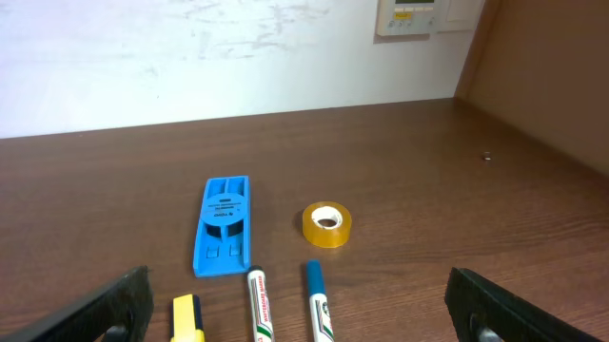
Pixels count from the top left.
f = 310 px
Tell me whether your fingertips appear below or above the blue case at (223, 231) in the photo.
Below.
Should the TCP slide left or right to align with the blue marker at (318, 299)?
Right.
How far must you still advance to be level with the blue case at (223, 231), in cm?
Approximately 19.0 cm.
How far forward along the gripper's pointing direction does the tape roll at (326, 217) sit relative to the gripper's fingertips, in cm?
Approximately 23.2 cm.
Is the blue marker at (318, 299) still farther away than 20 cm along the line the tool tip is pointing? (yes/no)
No.
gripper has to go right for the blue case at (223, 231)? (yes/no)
No.
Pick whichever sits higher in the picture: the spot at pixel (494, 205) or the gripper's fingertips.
The spot at pixel (494, 205).
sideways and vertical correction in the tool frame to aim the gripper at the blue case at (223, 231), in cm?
Left: 8.2 cm and down: 11.8 cm.
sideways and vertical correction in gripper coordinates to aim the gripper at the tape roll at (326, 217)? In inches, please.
Right: 1.1 in and down: 5.0 in.
